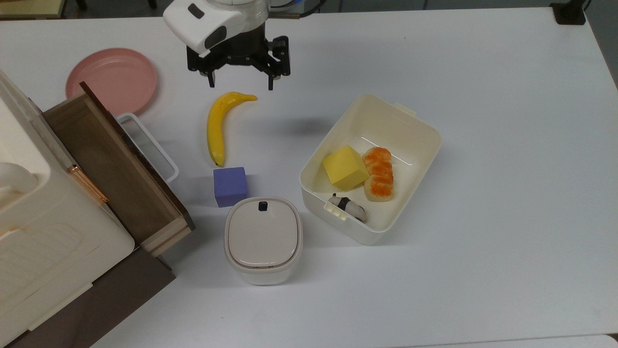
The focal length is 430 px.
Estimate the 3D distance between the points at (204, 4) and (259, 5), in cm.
6.2
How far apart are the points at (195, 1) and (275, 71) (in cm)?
18.6
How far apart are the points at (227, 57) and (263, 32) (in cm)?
6.7
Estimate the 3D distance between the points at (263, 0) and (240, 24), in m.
0.038
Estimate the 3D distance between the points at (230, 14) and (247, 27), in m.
0.037
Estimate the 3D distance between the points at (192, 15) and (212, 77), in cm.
18.5
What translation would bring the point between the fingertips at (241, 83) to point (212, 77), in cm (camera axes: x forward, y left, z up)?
-2.4, 4.1, 0.5
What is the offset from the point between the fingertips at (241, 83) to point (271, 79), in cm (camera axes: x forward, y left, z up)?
-2.6, -5.1, 0.0
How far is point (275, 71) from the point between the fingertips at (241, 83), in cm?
7.2
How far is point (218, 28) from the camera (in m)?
0.490
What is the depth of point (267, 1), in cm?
51.1
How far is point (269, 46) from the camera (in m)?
0.607
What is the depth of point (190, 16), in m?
0.489
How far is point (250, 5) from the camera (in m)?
0.488
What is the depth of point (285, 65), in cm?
63.5
